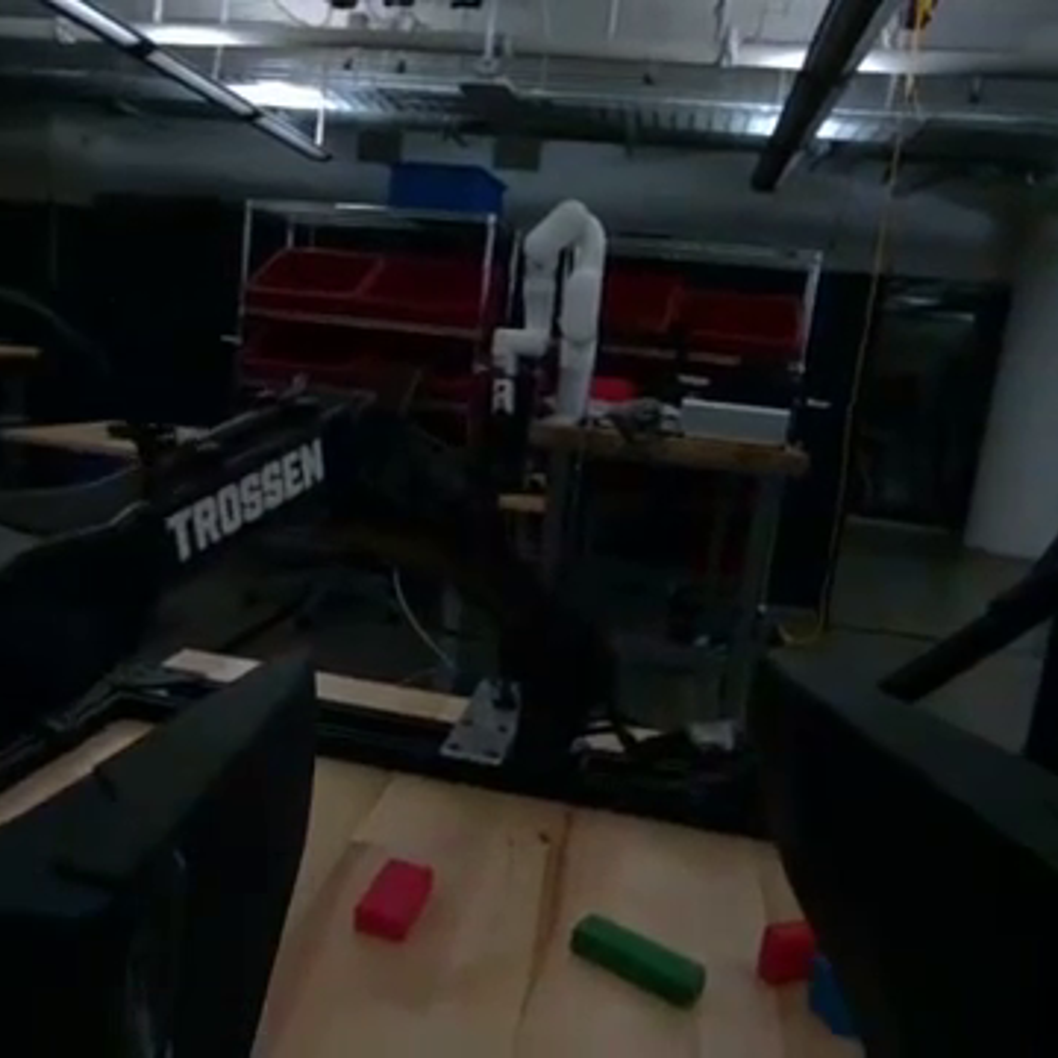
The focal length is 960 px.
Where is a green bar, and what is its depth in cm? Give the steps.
Position in the image: (636, 962)
Opposite edges: (572, 928), (702, 991)
Span in the image = √((702 - 572)² + (991 - 928)²) = 144 px
True span ≈ 7.9 cm
Depth = focal length × true span / span in the image = 960 × 7.9 / 144 = 52.7 cm
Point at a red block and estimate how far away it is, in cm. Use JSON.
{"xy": [392, 900], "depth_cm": 56.8}
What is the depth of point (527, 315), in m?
2.661
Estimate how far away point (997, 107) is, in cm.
432.9
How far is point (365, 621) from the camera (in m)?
3.725
